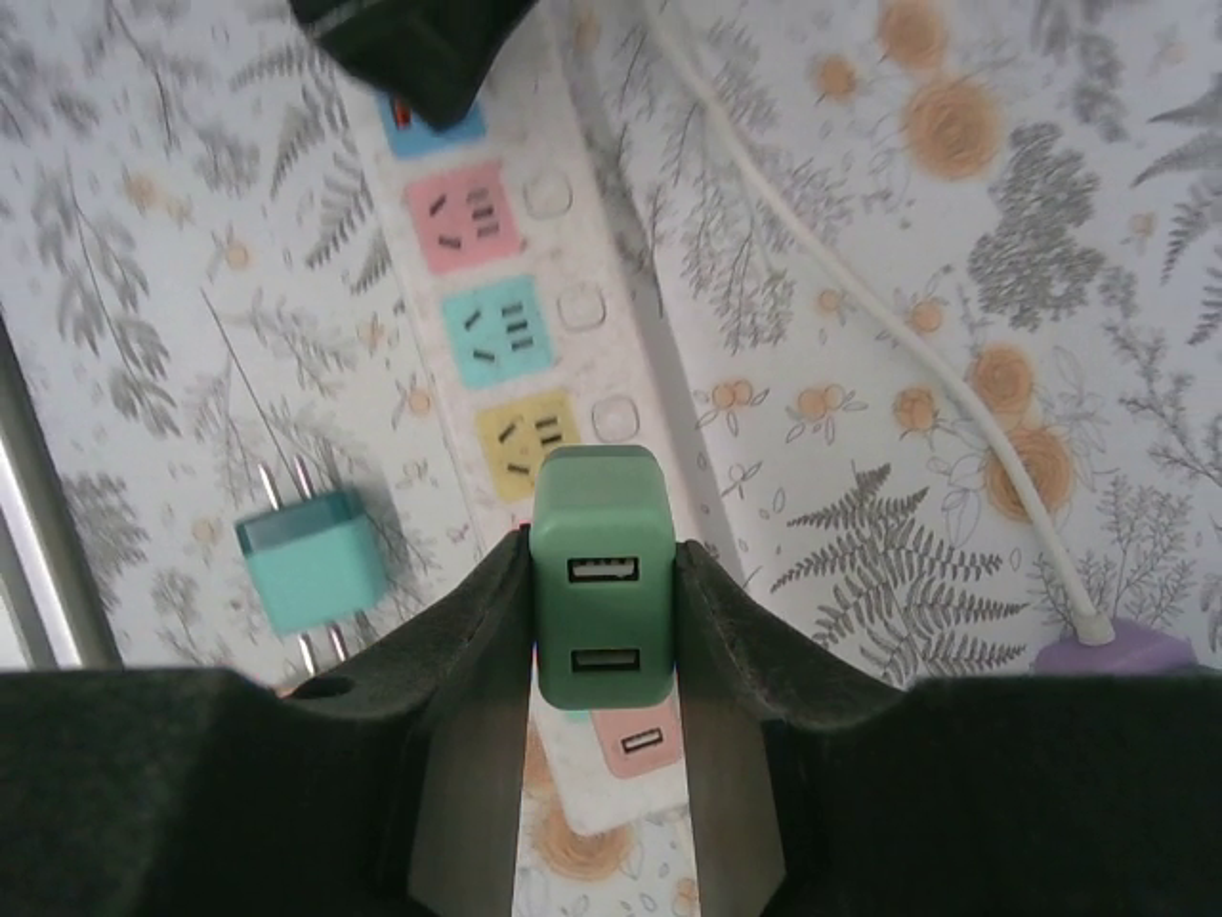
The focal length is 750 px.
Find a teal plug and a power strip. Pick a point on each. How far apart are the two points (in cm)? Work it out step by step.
Teal plug: at (310, 558), depth: about 26.6 cm
Power strip: at (501, 287), depth: about 26.6 cm
Difference across the image: about 11.8 cm
Depth difference = 26.6 - 26.6 = 0.0 cm
Total distance = sqrt(difference across the image^2 + depth difference^2) = sqrt(11.8^2 + 0.0^2) = 11.8 cm
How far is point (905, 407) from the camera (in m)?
0.31
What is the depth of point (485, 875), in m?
0.08
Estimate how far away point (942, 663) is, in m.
0.32
